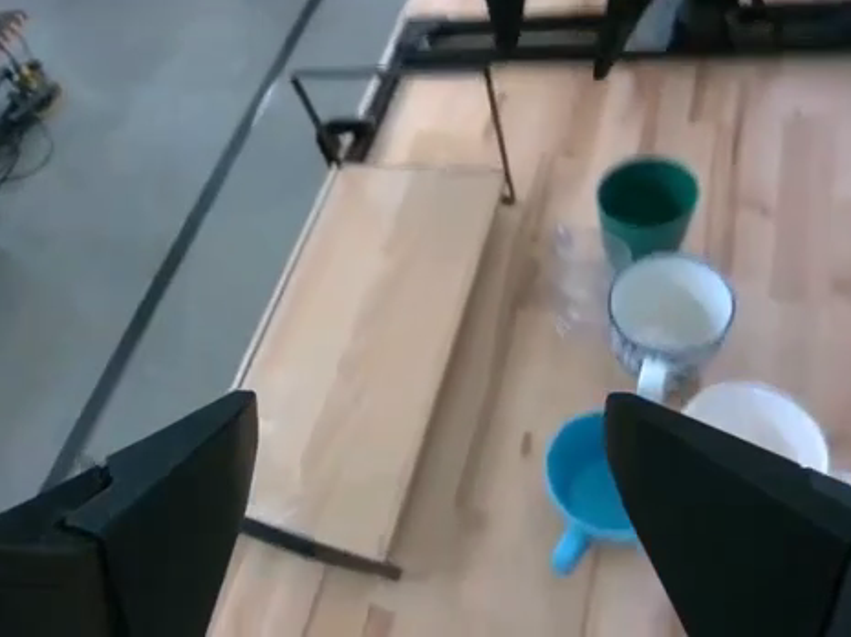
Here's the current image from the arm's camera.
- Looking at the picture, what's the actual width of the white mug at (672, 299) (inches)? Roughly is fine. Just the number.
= 4
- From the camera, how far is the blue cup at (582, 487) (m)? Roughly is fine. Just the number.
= 0.48
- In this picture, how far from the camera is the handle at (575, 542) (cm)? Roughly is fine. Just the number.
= 39
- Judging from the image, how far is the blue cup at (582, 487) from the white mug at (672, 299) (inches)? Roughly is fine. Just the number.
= 7
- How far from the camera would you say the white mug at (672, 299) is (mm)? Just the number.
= 441
